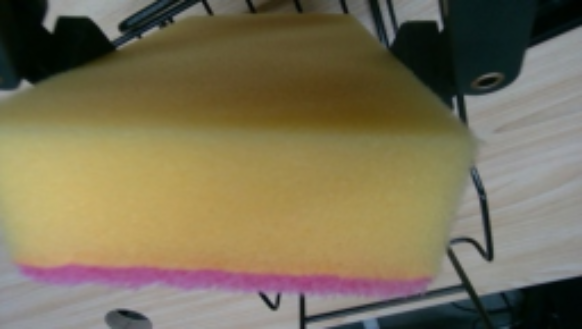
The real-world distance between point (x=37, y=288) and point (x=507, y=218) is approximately 43 centimetres.
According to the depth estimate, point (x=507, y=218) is 23 centimetres from the camera.
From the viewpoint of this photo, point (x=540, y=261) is 25 centimetres away.
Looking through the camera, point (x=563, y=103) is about 18 centimetres away.
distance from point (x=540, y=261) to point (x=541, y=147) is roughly 12 centimetres
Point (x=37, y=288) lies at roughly 29 centimetres from the camera.
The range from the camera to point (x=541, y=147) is 19 centimetres.
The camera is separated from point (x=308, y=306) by 30 centimetres.
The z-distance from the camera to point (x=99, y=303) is 30 centimetres.
